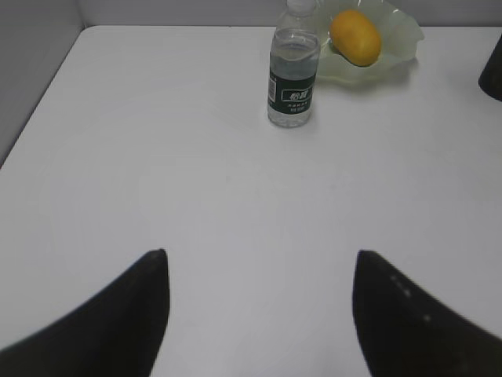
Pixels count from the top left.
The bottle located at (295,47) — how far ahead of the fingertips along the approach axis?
36.1 centimetres along the approach axis.

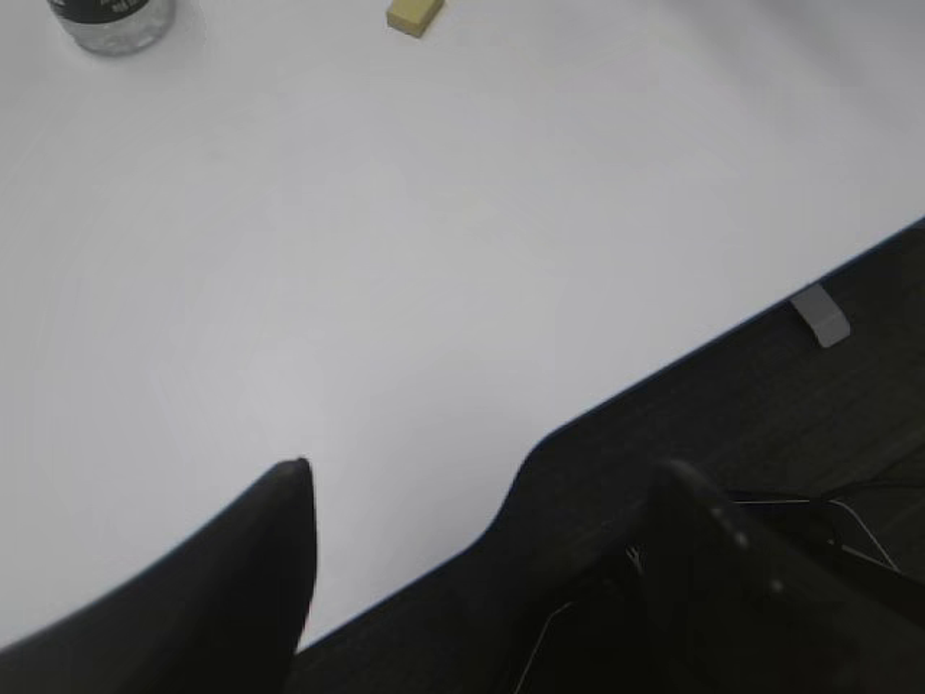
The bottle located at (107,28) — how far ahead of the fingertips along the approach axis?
30.5 centimetres along the approach axis.

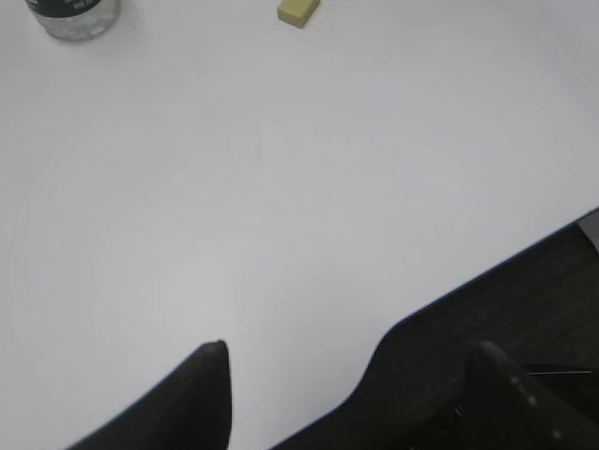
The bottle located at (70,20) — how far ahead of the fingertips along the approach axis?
30.5 centimetres along the approach axis.

